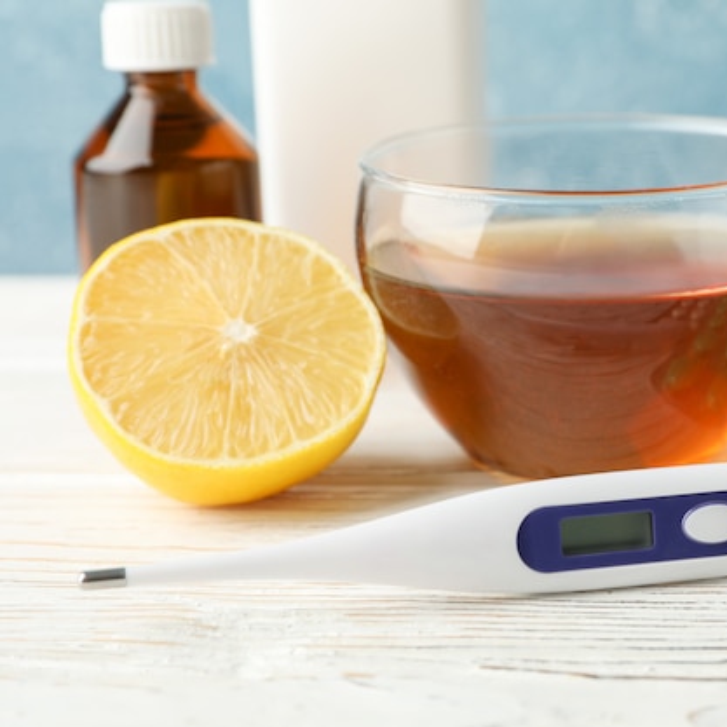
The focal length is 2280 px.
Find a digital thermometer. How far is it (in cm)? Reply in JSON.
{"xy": [567, 534], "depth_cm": 37.4}
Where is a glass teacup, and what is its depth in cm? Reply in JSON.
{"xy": [609, 283], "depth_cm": 40.3}
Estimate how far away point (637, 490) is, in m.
0.38
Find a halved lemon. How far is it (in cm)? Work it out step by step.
Position in the image: (222, 358)
Edges: (72, 333), (375, 382)
Span in the image = √((375 - 72)² + (382 - 333)²) = 307 px
Real span ≈ 5.6 cm
Distance = focal length × real span / span in the image = 2280 × 5.6 / 307 = 41.6 cm
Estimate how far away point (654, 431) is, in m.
0.42
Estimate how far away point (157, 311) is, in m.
0.42
